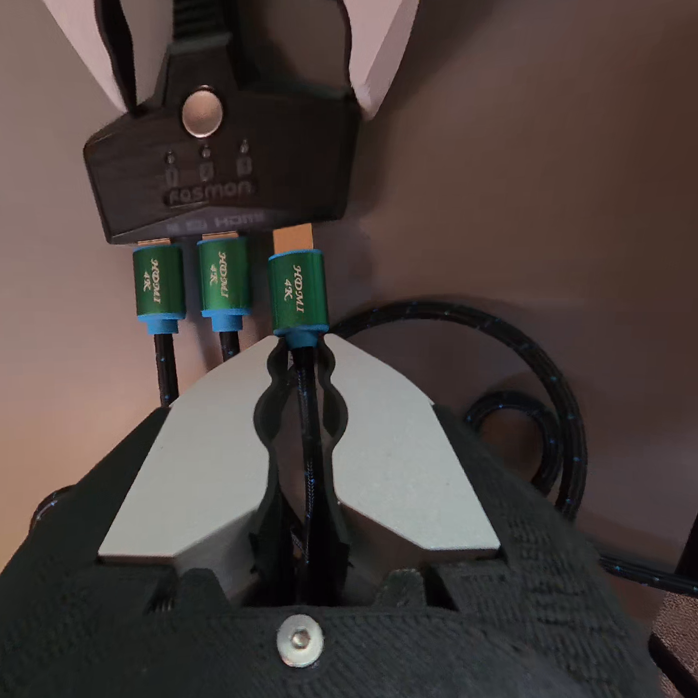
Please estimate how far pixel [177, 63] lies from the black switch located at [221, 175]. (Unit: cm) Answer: Looks like 3.7 cm.
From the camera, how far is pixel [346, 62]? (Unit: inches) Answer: Looks like 4.8 in.
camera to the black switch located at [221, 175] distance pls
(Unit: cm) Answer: Somewhere near 13.1 cm.
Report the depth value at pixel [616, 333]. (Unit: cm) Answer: Roughly 15.7 cm from the viewpoint.
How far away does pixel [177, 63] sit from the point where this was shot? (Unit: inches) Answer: I'd say 5.0 in.
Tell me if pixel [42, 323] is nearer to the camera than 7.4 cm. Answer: No.
